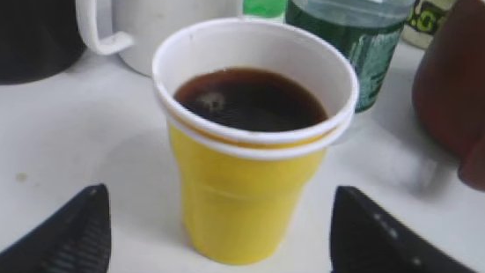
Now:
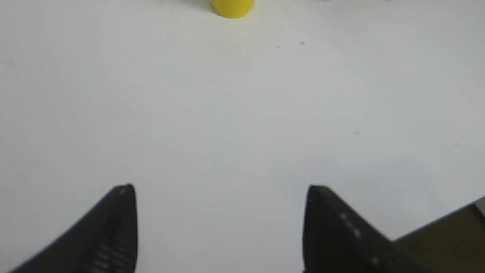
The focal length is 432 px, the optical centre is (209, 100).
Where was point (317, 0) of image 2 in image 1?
[422, 204]
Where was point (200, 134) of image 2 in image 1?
out of view
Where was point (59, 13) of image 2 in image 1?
out of view
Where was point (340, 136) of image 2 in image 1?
out of view
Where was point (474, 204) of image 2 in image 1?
out of view
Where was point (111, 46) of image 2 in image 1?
out of view
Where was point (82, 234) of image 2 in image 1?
on the gripper
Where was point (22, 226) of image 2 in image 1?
out of view
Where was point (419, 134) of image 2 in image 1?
out of view
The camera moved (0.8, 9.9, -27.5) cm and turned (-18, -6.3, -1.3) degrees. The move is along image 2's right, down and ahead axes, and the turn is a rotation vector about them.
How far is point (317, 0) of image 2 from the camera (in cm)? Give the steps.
Match in image 1: (422, 204)
Lens distortion: small
With the camera's turn undone = (422, 204) rotated by (18, 6.3, 1.3) degrees = (477, 74)
Shift in x = 477 - 317 = 160 px
Pixels from centre = 477 - 209 = 268 px
Depth = (focal length * move right - pixels from centre * move ahead) / shift = (432 * 0.8 - 268 * (-27.5)) / 160 = (345.6 - (-7370)) / 160 = 7715.6 / 160 = 48.2 cm
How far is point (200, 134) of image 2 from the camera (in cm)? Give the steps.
Match in image 1: out of view, so can't triangulate
Depth ~ 38.6 cm
